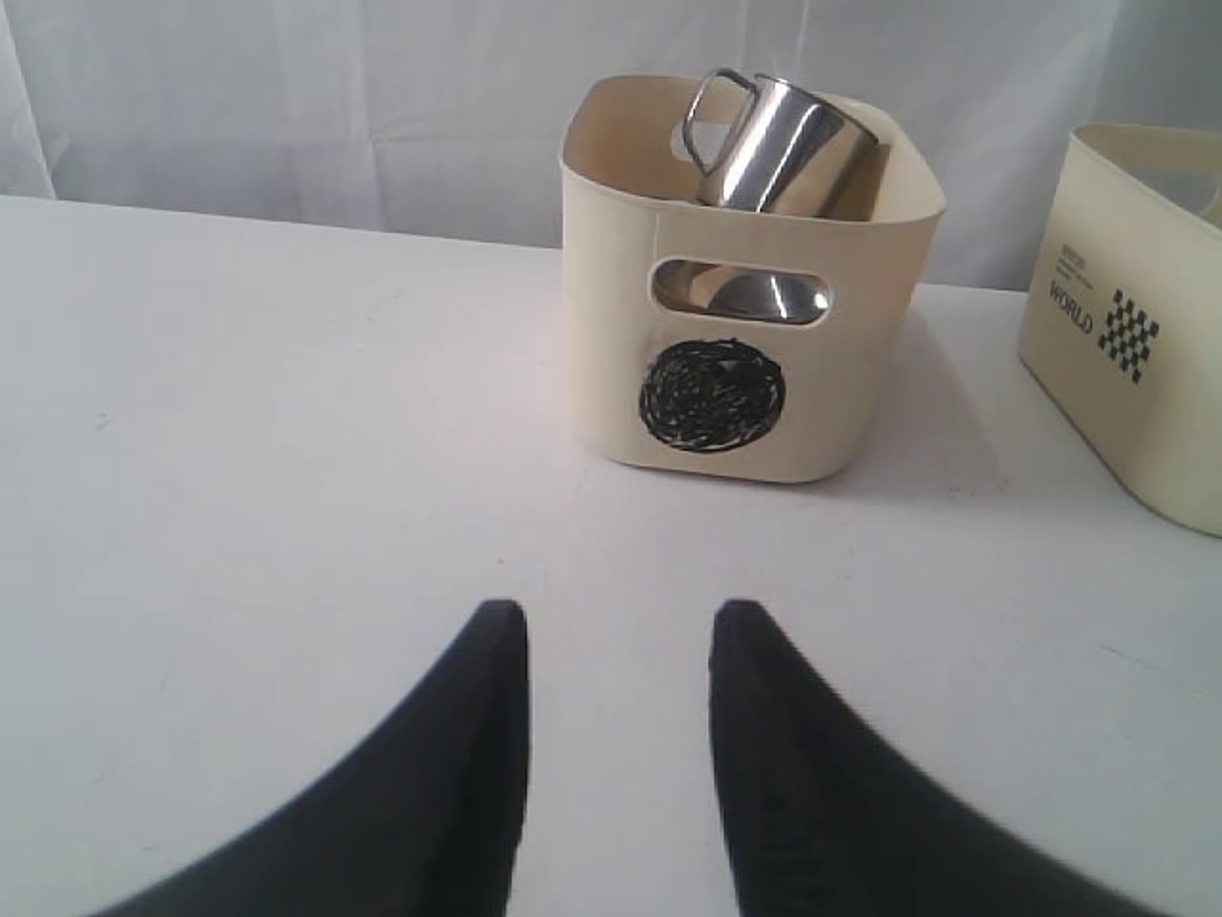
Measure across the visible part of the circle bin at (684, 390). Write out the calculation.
True size ≈ 15.5 cm
Edges: (564, 261), (908, 301)
Size in pixels = √((908 - 564)² + (301 - 261)²) = 346 px
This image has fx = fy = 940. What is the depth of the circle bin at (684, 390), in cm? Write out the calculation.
Depth = focal length × true size / size in pixels = 940 × 15.5 / 346 = 42.1 cm
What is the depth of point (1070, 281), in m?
0.550
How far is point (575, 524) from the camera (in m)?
0.433
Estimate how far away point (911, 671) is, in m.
0.372
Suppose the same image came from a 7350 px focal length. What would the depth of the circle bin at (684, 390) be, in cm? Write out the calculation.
Depth = focal length × true size / size in pixels = 7350 × 15.5 / 346 = 329.3 cm
